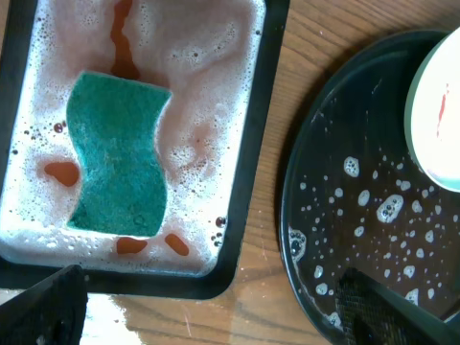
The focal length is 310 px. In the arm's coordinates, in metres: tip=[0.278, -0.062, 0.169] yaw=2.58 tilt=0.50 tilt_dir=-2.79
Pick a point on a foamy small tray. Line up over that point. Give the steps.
Foamy small tray: at (4, 267)
Spot straight below the gripper: (148, 204)
Error right in the picture: about -0.099 m
Error up in the picture: about -0.041 m
Picture right, in the arm's axes = (cos(yaw), sin(yaw)) = (cos(2.58), sin(2.58)) = (-0.846, 0.533)
Picture up, in the arm's axes = (-sin(yaw), cos(yaw)) = (-0.533, -0.846)
Move = error right * picture right + error up * picture up = -0.099 * (-0.846, 0.533) + (-0.041) * (-0.533, -0.846) = (0.106, -0.018) m
Goal = tip + move = (0.278, -0.062) + (0.106, -0.018) = (0.384, -0.080) m
Distance to move = sqrt(0.106^2 + (-0.018)^2) = 0.108 m
Already lined up (within 0.02 m)? 0.108 >= 0.02, so no
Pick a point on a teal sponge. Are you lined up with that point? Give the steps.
Teal sponge: at (115, 104)
Spot straight below the gripper: (148, 204)
Error right in the picture: about -0.023 m
Error up in the picture: about 0.074 m
Picture right, in the arm's axes = (cos(yaw), sin(yaw)) = (cos(2.58), sin(2.58)) = (-0.846, 0.533)
Picture up, in the arm's axes = (-sin(yaw), cos(yaw)) = (-0.533, -0.846)
Move = error right * picture right + error up * picture up = -0.023 * (-0.846, 0.533) + 0.074 * (-0.533, -0.846) = (-0.020, -0.075) m
Goal = tip + move = (0.278, -0.062) + (-0.020, -0.075) = (0.258, -0.137) m
Distance to move = sqrt((-0.020)^2 + (-0.075)^2) = 0.078 m
Lined up (within 0.02 m)? 0.078 >= 0.02, so no
